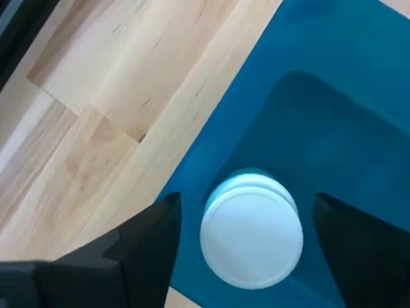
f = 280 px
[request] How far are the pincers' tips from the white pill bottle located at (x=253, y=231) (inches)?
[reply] 0.7
